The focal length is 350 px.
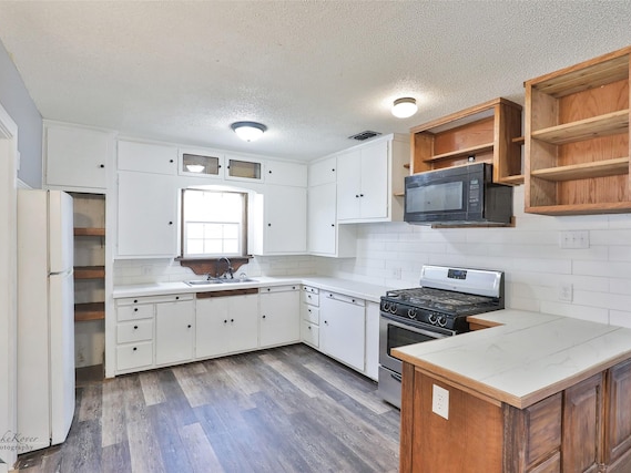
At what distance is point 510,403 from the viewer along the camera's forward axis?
4.02 ft

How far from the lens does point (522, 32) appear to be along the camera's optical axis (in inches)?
68.2

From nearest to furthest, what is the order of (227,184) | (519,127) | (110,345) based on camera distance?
(519,127) < (110,345) < (227,184)

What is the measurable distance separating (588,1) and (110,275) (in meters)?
3.88

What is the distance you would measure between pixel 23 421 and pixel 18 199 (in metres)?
1.41

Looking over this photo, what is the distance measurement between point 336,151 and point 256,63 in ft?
7.19

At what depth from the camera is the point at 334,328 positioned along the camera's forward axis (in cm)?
381

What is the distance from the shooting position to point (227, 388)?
3199 mm

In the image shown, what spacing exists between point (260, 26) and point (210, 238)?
312cm

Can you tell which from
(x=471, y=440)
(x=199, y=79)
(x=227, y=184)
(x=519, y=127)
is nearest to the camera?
(x=471, y=440)

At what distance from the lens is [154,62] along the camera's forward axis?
6.61 feet

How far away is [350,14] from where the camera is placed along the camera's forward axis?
159 cm

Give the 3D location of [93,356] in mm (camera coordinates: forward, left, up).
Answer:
(3640, 2310, -1246)

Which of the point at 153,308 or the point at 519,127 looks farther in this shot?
the point at 153,308

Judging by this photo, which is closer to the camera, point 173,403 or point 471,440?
point 471,440

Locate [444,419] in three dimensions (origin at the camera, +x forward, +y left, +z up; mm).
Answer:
(1497, -538, -767)

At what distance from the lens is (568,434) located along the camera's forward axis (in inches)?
59.0

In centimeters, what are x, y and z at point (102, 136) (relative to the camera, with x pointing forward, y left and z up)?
(332, 202, 95)

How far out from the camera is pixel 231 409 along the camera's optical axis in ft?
9.29

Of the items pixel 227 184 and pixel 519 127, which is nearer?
pixel 519 127

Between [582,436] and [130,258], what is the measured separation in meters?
3.74

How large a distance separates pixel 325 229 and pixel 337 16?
2.94 m

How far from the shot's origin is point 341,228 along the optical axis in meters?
4.22
